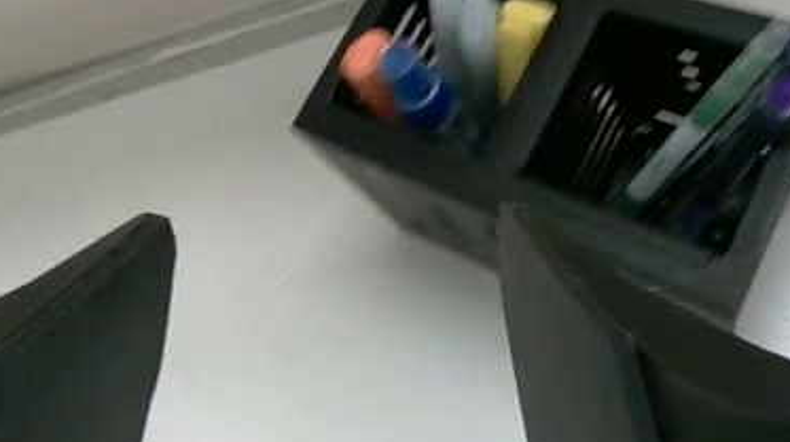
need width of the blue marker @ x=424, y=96 ~0.020 meters
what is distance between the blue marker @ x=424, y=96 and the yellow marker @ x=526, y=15 ~0.052 meters
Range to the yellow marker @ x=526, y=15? ~0.333 meters
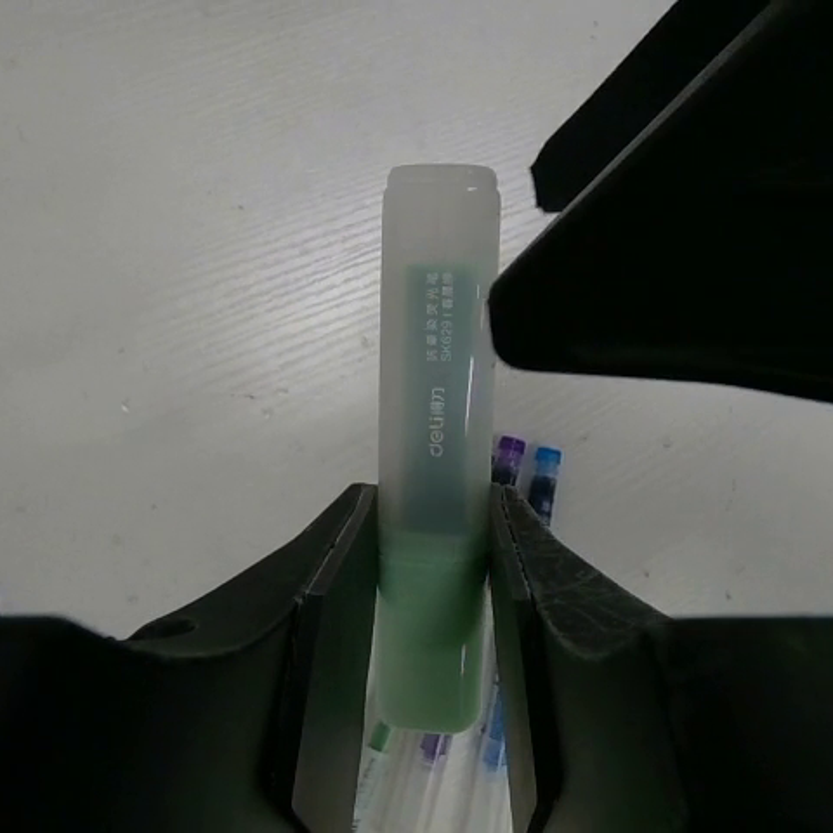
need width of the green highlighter ~0.022 meters
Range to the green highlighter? ~0.130 meters
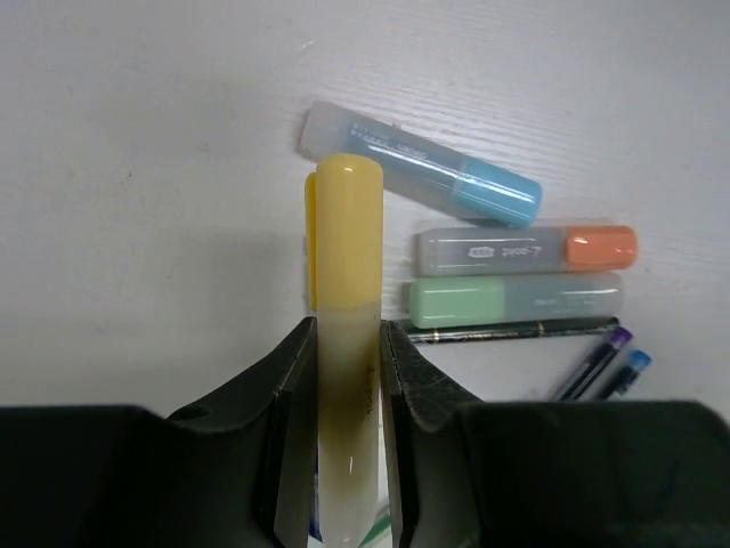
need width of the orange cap ~0.022 meters
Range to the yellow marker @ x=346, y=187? ~0.118 meters
